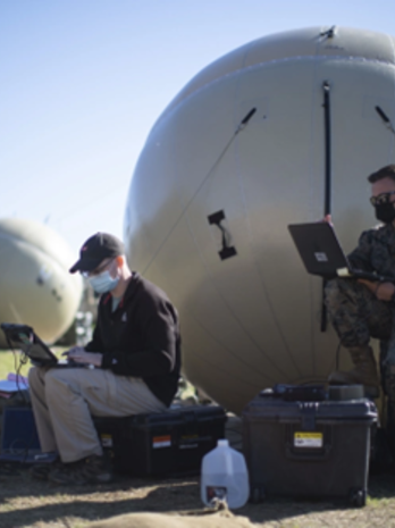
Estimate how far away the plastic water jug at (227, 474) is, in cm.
347.7
